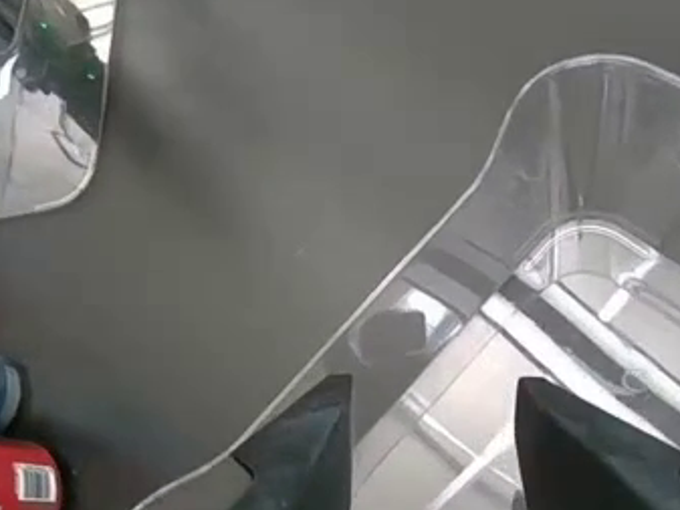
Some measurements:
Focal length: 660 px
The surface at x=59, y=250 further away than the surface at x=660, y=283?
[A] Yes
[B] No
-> [A] Yes
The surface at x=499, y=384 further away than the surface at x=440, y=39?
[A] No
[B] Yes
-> [A] No
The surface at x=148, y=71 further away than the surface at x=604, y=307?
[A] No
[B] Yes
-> [B] Yes
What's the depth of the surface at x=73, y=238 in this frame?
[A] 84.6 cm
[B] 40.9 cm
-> [B] 40.9 cm
